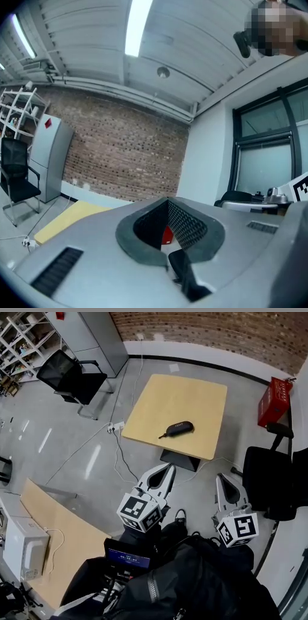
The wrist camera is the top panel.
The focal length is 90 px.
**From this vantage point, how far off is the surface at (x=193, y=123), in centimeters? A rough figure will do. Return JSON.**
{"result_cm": 217}

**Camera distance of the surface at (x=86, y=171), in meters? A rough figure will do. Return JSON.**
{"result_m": 1.68}

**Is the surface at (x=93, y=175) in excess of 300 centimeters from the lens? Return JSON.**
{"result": false}

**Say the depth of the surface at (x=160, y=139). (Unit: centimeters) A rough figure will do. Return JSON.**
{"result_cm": 207}

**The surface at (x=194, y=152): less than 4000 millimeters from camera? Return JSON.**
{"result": true}

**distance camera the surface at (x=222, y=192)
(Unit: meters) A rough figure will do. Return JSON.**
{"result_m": 1.02}

